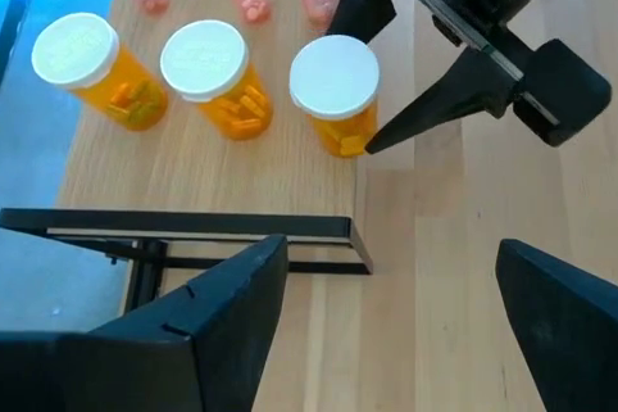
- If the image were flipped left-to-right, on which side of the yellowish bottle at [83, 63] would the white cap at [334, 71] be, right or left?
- left
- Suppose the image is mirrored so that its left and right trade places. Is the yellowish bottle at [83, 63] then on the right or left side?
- right
